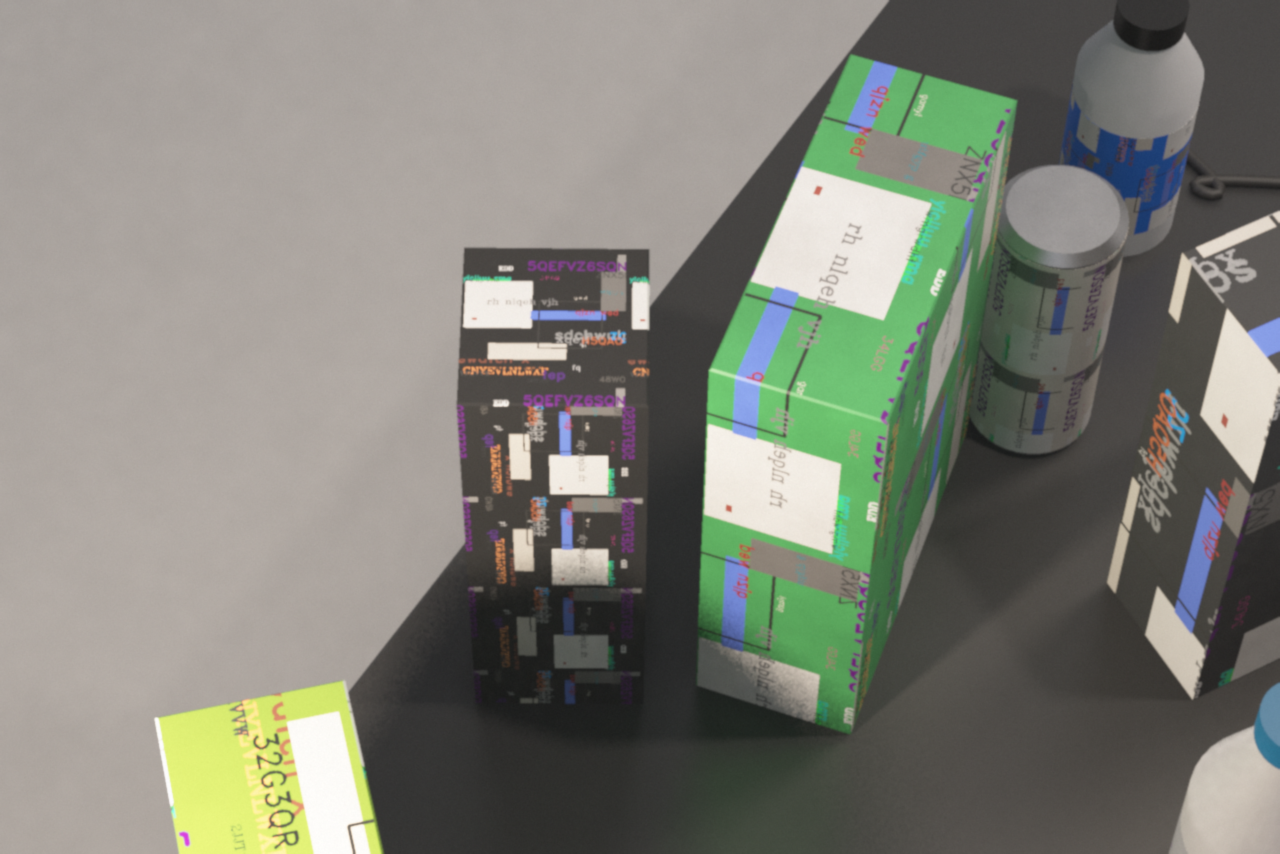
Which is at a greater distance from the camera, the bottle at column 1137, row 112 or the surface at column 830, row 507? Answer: the bottle at column 1137, row 112
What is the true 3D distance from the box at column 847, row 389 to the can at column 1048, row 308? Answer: about 0.19 metres
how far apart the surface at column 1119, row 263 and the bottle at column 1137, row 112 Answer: about 0.10 metres
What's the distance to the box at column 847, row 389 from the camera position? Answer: about 1.13 metres
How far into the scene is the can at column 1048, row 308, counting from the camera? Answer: about 1.29 metres
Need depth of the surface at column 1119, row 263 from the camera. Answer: about 1.29 metres
